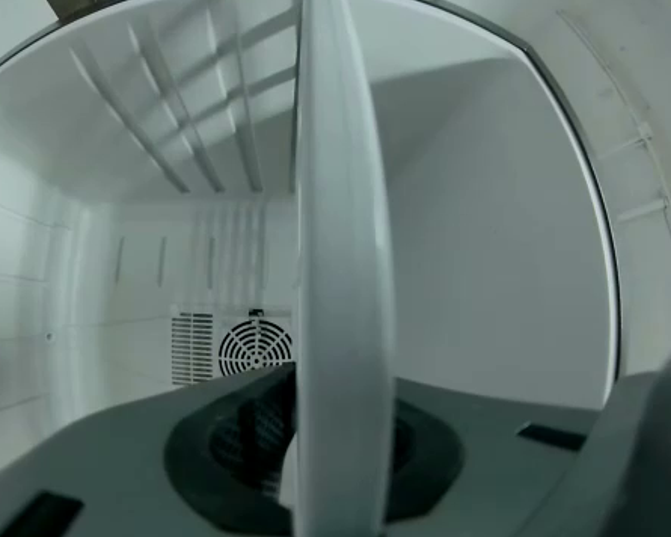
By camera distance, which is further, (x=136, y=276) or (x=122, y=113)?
(x=136, y=276)

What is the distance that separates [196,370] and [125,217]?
0.697 ft

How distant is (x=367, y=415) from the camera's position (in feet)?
0.206

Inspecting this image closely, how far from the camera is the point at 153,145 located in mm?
133

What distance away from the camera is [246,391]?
0.075 metres

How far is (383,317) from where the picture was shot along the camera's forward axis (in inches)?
2.64

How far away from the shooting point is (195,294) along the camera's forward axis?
22.6 centimetres

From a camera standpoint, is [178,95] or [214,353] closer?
[178,95]

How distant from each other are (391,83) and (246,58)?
0.081m

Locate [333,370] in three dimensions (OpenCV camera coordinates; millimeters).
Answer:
(0, 30, 64)

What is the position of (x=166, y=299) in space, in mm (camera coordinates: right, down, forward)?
(-193, 39, 220)

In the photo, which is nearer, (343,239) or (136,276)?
(343,239)

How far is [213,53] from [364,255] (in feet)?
0.417

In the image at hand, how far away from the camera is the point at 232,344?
227mm

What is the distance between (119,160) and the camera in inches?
5.43

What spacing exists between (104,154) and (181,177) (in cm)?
7.7

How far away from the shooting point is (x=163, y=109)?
10.2cm

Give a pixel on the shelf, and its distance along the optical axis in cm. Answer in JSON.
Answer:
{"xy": [341, 243], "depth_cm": 6.8}
